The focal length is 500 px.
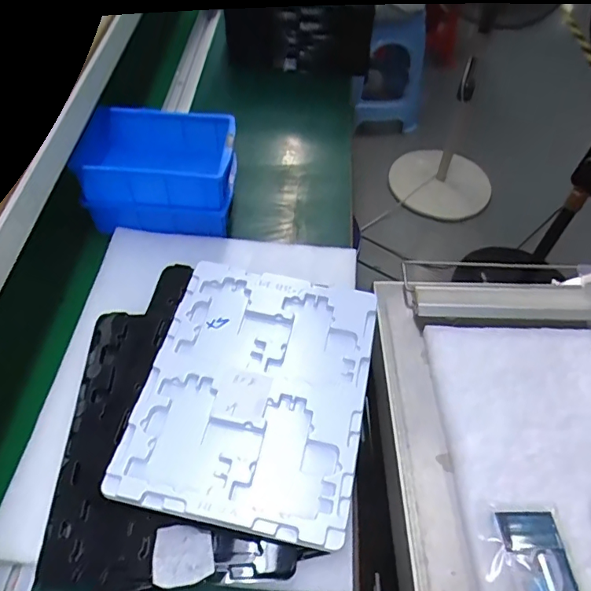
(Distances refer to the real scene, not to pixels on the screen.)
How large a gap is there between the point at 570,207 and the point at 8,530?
1.342 meters

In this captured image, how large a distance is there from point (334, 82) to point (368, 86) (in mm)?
1034

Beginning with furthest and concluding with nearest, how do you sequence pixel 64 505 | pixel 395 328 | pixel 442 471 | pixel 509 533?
1. pixel 395 328
2. pixel 442 471
3. pixel 509 533
4. pixel 64 505

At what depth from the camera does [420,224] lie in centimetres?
183.2

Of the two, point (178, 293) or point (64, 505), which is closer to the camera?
point (64, 505)

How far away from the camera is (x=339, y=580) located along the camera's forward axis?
1.509 feet

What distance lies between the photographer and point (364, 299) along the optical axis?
0.588 m

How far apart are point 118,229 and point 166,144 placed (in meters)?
0.140

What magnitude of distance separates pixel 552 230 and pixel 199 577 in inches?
55.67

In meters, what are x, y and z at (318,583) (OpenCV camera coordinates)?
(0.021, 0.264, 0.462)

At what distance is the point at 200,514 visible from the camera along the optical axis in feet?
1.431

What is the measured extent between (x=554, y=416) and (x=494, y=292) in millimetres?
171

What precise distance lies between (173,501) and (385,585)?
1.273 feet

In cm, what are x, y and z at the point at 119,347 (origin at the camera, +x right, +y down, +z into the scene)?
(-19.5, 5.8, 55.8)

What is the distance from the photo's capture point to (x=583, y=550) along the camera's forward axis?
50.9cm

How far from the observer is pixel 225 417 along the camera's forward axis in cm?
49.0

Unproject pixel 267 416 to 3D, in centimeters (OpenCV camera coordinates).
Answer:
(-2.7, 11.9, 49.6)

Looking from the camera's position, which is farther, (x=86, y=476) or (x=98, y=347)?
(x=98, y=347)

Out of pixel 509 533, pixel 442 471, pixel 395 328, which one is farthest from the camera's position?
pixel 395 328

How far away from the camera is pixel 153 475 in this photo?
453 mm

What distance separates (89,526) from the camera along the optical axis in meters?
0.450

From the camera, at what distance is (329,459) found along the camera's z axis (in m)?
0.473

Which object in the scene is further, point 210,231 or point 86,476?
point 210,231
